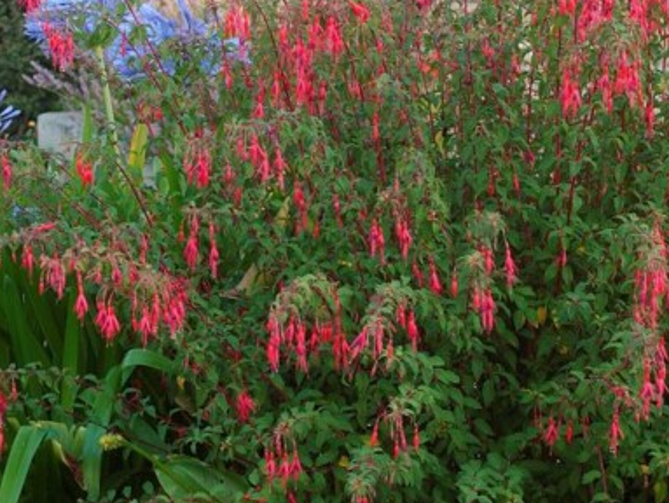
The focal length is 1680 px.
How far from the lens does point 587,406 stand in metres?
3.10

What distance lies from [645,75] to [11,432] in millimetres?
1532

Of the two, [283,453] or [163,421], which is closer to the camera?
[283,453]

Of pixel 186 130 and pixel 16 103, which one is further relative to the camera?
pixel 16 103

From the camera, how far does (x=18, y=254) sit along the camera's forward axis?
3970 mm

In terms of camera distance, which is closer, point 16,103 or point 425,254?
point 425,254

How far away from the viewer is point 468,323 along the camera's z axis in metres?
3.15

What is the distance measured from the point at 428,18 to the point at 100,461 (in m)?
1.20

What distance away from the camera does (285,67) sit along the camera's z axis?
341 cm

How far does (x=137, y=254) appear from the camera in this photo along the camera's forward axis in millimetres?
3362

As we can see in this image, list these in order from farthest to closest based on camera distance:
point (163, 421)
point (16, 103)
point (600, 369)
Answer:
point (16, 103)
point (163, 421)
point (600, 369)

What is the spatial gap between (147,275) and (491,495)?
74cm

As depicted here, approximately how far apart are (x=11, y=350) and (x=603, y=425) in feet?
4.93

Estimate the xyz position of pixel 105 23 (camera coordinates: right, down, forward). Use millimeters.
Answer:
(-521, -519, 3814)

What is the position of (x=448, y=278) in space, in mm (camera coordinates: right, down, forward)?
(221, 53, 3275)

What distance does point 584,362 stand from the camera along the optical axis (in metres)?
3.34

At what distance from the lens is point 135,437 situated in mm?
3634

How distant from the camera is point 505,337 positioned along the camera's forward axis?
331 cm

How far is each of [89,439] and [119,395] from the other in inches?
4.8

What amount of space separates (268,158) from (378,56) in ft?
1.30

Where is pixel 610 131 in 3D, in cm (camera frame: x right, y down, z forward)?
(56, -24, 337)

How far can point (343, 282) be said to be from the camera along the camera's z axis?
3.37 metres

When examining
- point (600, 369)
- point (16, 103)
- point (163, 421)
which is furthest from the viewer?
point (16, 103)
